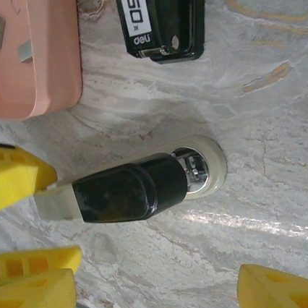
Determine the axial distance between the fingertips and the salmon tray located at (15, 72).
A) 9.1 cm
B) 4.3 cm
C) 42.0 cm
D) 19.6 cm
D

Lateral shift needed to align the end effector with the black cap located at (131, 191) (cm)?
Left by 1.1 cm

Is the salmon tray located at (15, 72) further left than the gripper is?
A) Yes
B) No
A

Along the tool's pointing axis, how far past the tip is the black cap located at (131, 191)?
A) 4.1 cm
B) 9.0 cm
A

